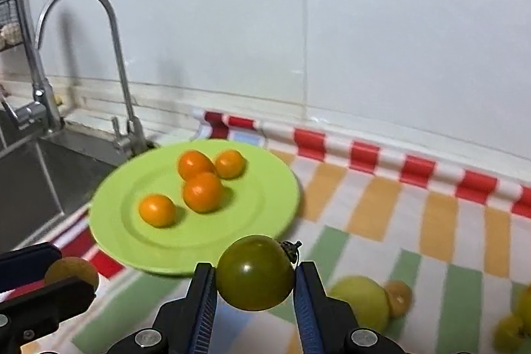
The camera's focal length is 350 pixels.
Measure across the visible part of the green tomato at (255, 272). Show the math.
Physical size ≈ 2.7 cm
Opposite edges: (248, 311), (263, 235)
Size in the image = √((263 - 248)² + (311 - 235)²) = 77 px
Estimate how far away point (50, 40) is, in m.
0.63
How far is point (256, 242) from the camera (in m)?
0.12
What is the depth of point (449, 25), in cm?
29.0
